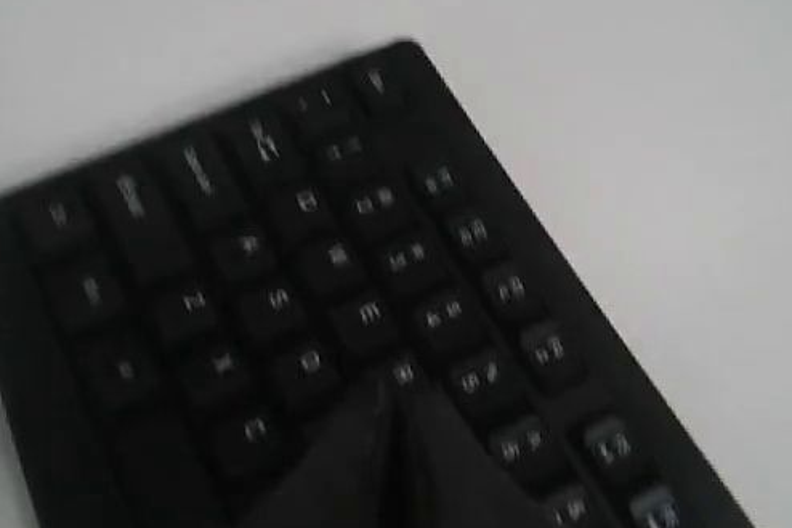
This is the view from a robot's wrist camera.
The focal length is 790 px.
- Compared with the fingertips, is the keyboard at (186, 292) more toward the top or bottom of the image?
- The keyboard at (186, 292) is closer to the top edge than the fingertips.
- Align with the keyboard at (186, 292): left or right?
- It's left for the keyboard.
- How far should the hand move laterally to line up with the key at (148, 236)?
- Best guess: 62 mm left.
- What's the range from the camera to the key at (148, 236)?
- I'd say 207 mm.
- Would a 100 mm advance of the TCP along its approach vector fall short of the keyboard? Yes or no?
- no
